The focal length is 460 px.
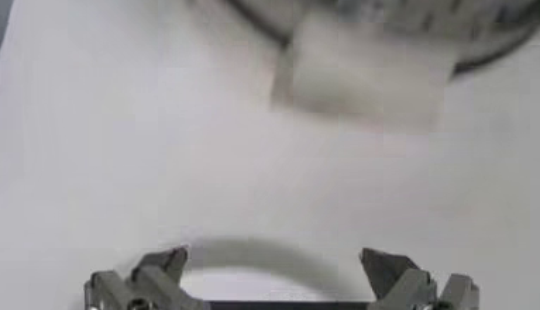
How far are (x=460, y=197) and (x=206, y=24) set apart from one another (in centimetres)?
29.0

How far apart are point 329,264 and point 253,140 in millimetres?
131

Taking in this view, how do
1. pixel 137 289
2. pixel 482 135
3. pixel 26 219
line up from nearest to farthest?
pixel 137 289
pixel 26 219
pixel 482 135

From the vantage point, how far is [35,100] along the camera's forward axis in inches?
15.78

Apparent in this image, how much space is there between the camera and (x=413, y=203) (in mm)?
436

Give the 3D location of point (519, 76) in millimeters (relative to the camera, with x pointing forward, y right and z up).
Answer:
(466, 248, 78)

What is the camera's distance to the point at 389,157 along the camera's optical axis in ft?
1.44

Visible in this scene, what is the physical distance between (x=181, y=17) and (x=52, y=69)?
0.411 feet

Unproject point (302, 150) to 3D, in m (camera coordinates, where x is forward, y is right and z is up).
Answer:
(0.427, 0.029, 0.005)

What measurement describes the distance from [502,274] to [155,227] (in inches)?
12.74

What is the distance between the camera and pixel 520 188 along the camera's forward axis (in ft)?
1.48

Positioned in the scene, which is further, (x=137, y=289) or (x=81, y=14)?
(x=81, y=14)

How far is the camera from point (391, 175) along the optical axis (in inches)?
17.15

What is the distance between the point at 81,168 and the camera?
0.40 metres

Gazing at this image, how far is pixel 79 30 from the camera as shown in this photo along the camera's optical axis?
0.41 m

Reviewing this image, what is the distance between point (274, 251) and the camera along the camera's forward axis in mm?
413

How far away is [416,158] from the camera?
44.1cm

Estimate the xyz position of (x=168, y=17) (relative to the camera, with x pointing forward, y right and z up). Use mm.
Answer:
(426, -95, 128)

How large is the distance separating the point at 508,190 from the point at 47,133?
16.98 inches

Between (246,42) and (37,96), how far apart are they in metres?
0.19

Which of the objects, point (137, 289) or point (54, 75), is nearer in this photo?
point (137, 289)

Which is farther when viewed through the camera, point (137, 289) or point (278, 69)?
point (278, 69)

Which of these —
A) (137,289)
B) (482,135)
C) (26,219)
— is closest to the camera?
(137,289)
